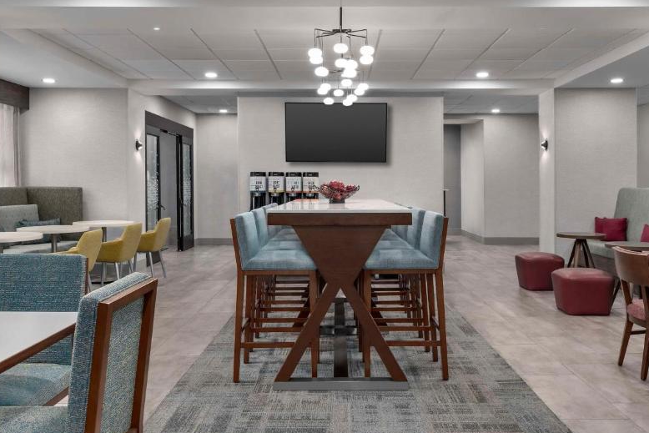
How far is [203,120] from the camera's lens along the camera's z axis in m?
13.7

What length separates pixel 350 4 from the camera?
217 inches

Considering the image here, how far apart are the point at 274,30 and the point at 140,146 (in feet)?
13.9

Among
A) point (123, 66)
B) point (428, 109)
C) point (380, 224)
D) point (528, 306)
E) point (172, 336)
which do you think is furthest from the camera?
point (428, 109)

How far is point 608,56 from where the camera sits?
25.5 feet

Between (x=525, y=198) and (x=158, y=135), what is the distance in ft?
24.8

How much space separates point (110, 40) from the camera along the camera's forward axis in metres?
7.02

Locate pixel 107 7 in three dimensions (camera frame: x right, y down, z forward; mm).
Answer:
(-1813, -1746, 5503)

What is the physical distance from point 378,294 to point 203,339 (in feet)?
4.74

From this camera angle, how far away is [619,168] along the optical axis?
940cm

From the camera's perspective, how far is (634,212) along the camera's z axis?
869 centimetres

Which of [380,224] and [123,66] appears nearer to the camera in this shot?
[380,224]

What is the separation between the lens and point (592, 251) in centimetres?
873

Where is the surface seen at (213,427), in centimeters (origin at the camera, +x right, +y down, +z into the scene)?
(-55, 104, 317)

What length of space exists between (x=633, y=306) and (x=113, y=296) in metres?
3.46

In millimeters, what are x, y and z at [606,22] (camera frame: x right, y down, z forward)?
(2581, -1775, 5904)

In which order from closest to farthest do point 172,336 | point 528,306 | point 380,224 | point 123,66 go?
1. point 380,224
2. point 172,336
3. point 528,306
4. point 123,66

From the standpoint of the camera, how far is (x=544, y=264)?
24.6ft

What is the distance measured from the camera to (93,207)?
953cm

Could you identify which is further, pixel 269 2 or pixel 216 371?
pixel 269 2

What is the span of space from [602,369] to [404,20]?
136 inches

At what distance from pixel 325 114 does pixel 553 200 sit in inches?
146

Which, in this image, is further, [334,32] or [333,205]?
[334,32]
